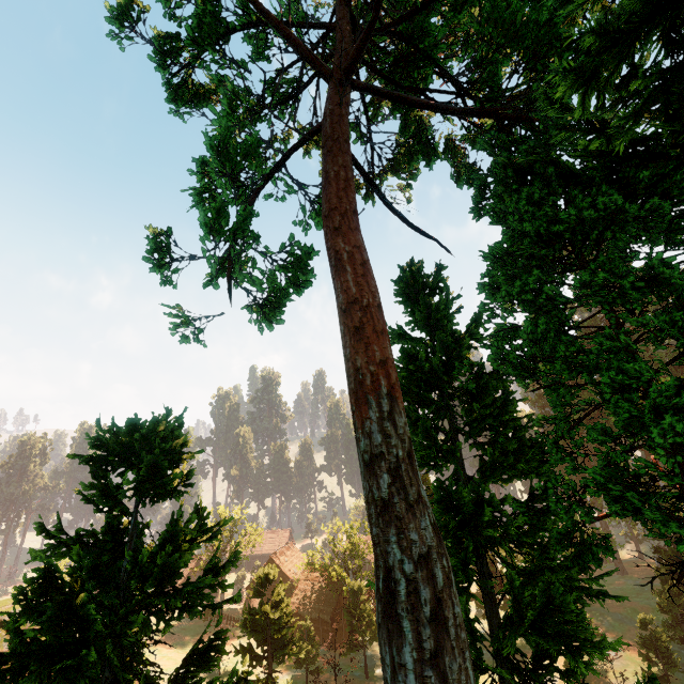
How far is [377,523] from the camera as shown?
231 inches

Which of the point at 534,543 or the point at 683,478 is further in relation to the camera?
the point at 534,543

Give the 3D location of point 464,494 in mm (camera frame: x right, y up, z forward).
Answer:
(3531, -4394, 9867)

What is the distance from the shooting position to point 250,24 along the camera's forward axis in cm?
1770

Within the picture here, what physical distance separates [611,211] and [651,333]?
154 inches

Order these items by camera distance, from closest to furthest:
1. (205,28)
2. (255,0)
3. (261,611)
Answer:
(255,0) → (205,28) → (261,611)

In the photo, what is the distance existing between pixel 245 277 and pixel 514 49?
1478 cm

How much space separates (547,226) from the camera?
499 inches

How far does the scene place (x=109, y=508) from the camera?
12.7 metres

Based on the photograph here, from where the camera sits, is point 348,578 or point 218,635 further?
point 348,578

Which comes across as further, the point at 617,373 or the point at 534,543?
the point at 534,543

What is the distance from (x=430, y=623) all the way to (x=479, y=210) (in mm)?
16232

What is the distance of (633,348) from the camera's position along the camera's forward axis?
923 cm

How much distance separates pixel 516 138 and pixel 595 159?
228 inches

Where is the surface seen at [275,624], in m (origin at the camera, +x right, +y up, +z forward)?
(-5.70, -24.14, 29.20)

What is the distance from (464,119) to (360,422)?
20908 millimetres

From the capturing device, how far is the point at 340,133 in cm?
1183

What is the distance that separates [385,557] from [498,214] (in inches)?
528

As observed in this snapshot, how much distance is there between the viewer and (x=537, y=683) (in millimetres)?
9930

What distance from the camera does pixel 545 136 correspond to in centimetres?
1343

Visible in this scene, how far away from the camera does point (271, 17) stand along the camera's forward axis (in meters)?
13.1

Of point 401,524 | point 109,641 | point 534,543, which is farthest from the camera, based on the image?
point 534,543

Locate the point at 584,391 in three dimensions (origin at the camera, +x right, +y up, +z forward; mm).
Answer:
(43796, -8991, 61875)
